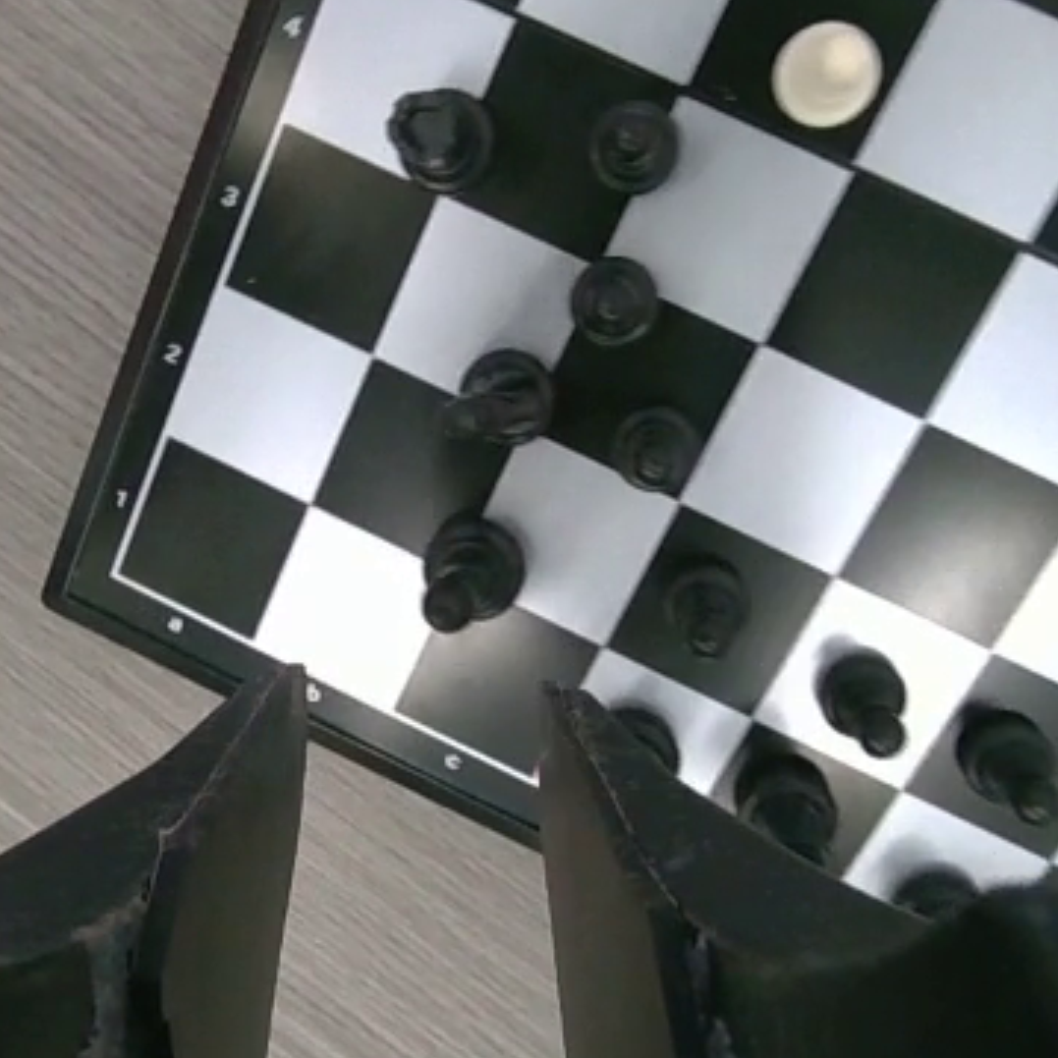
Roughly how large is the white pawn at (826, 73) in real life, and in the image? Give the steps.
Real size ≈ 1.6 cm
Opposite edges: (792, 39), (862, 109)
Size in the image = √((862 - 792)² + (109 - 39)²) = 99 px
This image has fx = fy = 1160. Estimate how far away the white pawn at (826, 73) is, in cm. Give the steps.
Distance from the camera = focal length · real size / size in the image = 1160 · 1.6 / 99 = 18.7 cm
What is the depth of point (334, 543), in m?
0.226
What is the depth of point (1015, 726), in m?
0.208
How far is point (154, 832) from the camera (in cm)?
9.3
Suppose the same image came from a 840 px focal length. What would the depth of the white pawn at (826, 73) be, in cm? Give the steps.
Distance from the camera = focal length · real size / size in the image = 840 · 1.6 / 99 = 13.6 cm
